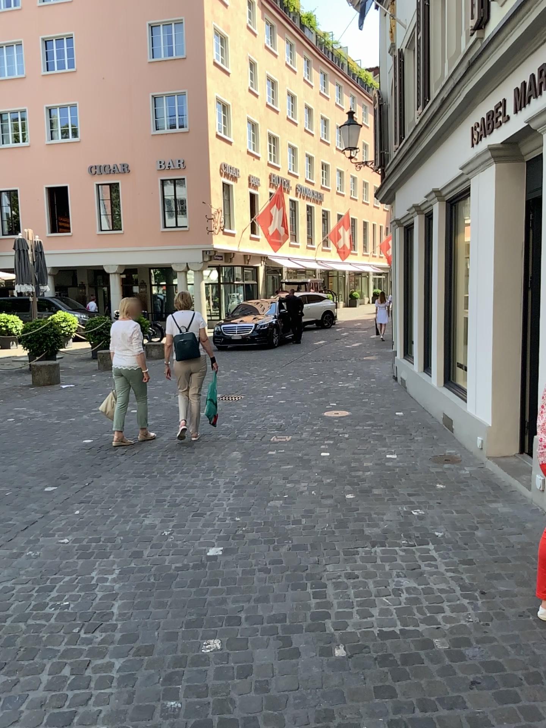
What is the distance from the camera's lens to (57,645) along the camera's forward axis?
2.80 metres

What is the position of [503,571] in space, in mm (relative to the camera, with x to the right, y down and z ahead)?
(1244, 1138, 3295)

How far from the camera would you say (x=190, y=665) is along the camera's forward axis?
2607 millimetres

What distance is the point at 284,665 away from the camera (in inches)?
101

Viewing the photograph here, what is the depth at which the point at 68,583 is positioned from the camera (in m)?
3.42

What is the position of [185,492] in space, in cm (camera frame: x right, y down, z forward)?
(-72, 105, 489)

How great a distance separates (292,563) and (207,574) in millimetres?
494

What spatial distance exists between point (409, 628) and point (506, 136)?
3.54 m

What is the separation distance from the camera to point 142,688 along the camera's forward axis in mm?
2477

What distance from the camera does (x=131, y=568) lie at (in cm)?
356

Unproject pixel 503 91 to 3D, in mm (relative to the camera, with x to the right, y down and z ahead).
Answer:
(1797, -2124, 4762)

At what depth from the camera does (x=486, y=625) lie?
2779 millimetres

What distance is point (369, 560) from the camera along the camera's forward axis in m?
3.51

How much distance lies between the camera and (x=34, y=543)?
4.00 meters
